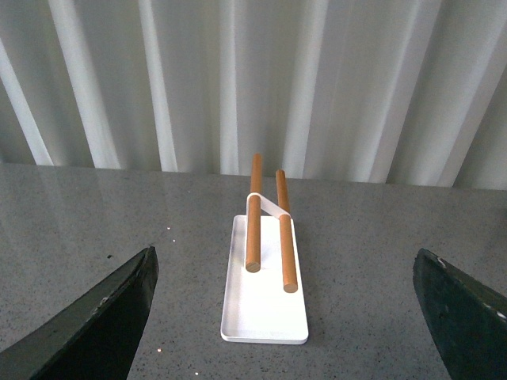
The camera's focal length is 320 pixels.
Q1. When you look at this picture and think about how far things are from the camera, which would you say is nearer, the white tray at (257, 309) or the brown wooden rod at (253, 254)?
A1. The brown wooden rod.

